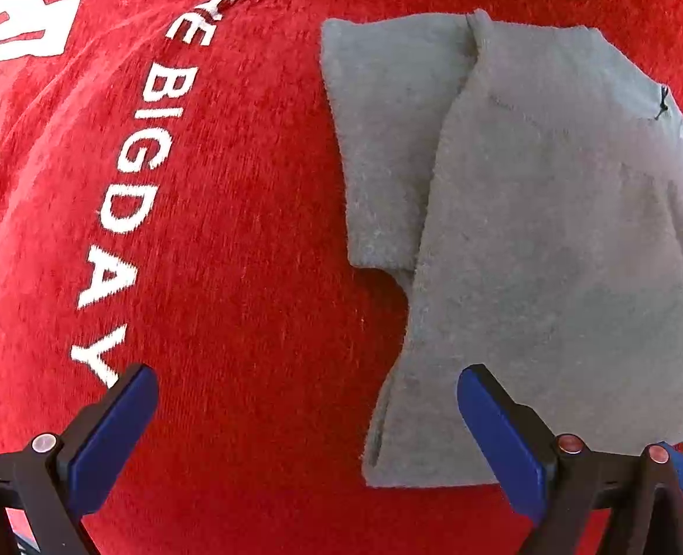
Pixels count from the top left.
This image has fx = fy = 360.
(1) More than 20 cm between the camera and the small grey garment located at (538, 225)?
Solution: No
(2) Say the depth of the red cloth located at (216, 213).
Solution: 15.8 cm
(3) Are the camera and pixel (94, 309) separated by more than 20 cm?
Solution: No
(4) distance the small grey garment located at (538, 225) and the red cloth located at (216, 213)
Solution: 14.8 cm
